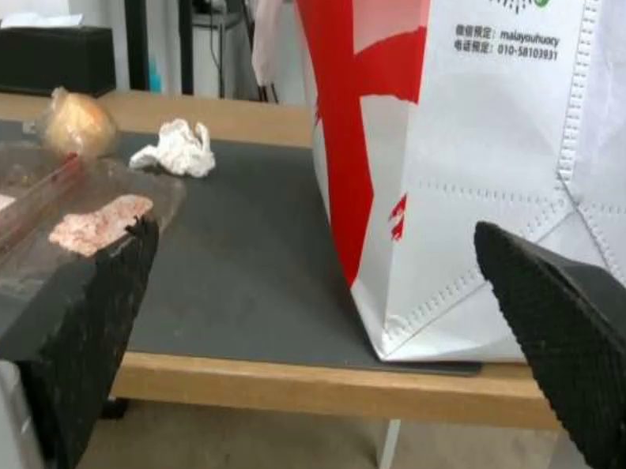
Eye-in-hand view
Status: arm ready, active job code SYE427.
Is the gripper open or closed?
The gripper is open, with its two fingers wide apart.
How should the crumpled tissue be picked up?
Pinch it gently from above, since it is light and soft.
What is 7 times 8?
56
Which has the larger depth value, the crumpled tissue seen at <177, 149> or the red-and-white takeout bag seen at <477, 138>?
crumpled tissue
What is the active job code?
The active job code is SYE427.
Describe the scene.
A wooden-edged table with a dark grey surface holds a large white bag with red markings, a crumpled white tissue and some items in clear plastic on the left. Two black gripper fingers reach in from the sides. A black box with white paper on top is in the background.
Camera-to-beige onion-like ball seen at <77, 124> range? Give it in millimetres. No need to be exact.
467
